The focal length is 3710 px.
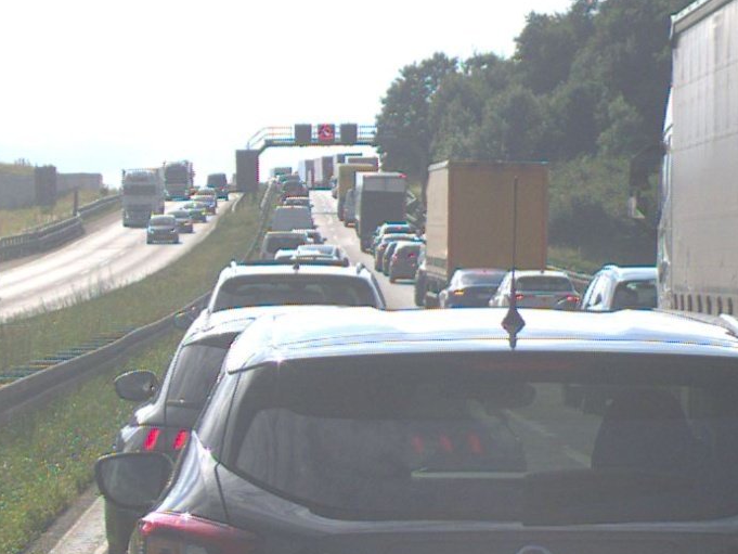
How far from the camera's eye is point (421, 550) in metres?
7.06

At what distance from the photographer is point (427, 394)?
7.19 metres

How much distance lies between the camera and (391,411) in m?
7.23

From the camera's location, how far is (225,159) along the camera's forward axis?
724 cm
